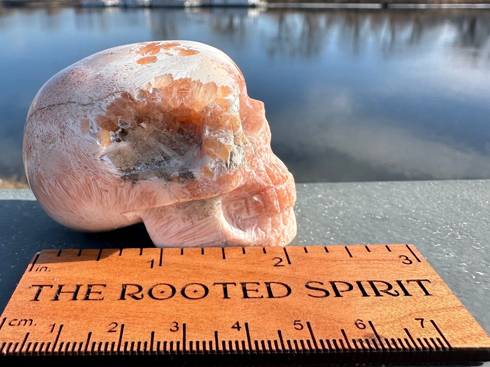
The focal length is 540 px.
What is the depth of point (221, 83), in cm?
11.3
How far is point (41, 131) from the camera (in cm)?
11.2
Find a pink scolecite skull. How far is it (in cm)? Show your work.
Location: (159, 149)
Endpoints: (31, 109), (294, 190)
Apparent span = sqrt((294 - 31)^2 + (190 - 109)^2) = 275 px
Physical span: about 5.8 cm
Distance from the camera = focal length * physical span / apparent span = 540 * 5.8 / 275 = 11.4 cm
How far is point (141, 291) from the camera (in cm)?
10.5
